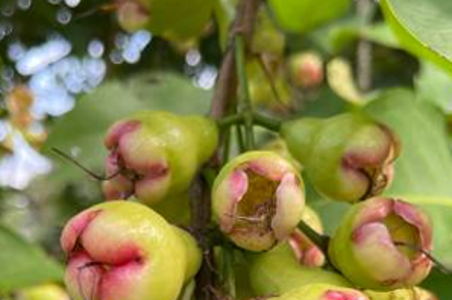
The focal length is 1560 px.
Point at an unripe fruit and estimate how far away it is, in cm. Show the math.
Location: (126, 262)
Edge pixels: (61, 237), (182, 285)
Apparent size = √((182 - 61)² + (285 - 237)²) = 130 px
Actual size ≈ 3.7 cm
Depth = focal length · actual size / apparent size = 1560 · 3.7 / 130 = 44.4 cm
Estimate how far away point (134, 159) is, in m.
0.49
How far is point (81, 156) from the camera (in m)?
0.67
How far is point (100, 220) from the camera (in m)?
0.45
